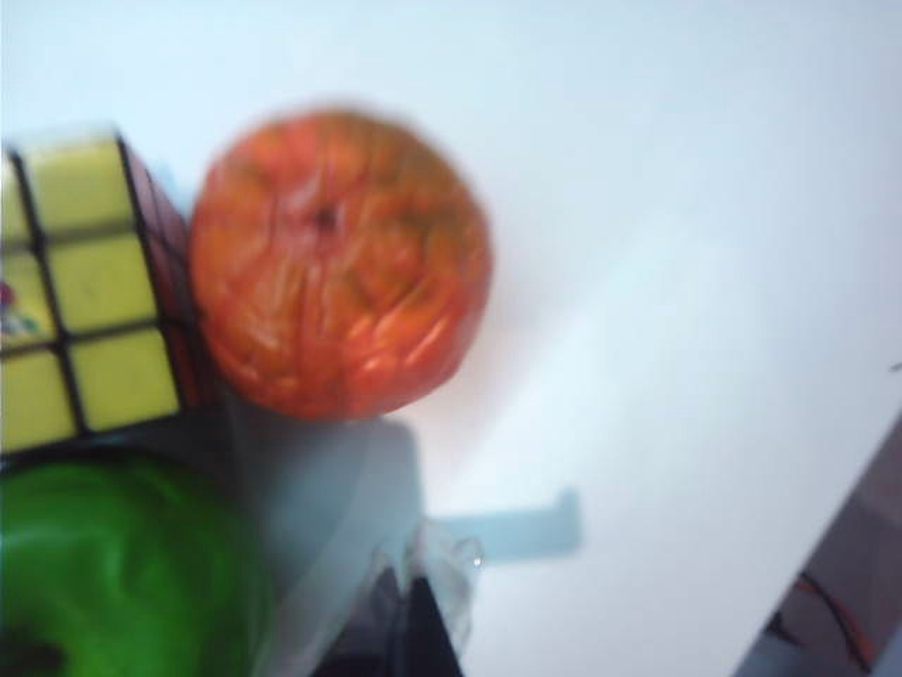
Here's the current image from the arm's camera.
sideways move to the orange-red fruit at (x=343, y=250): Left: 1.5 cm.
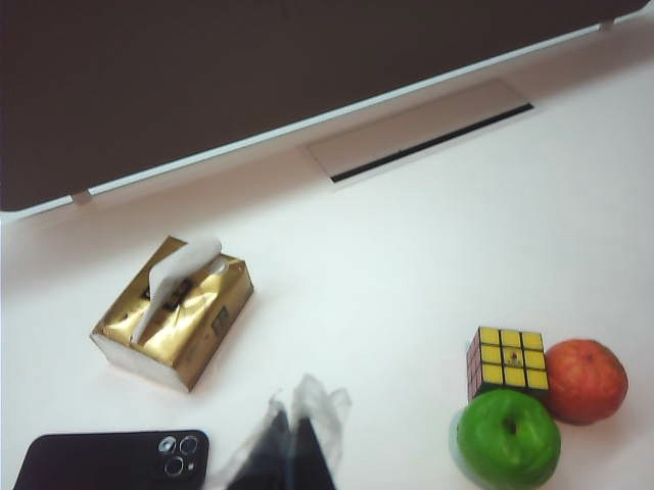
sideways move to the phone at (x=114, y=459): Left: 18.9 cm.
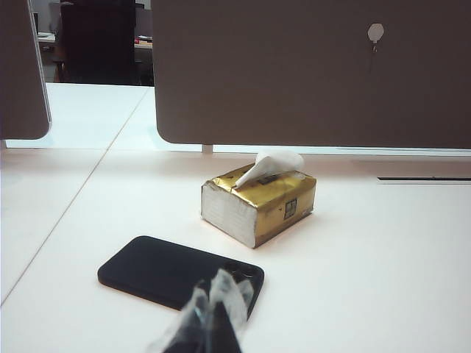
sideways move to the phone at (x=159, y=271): Left: 7.9 cm.
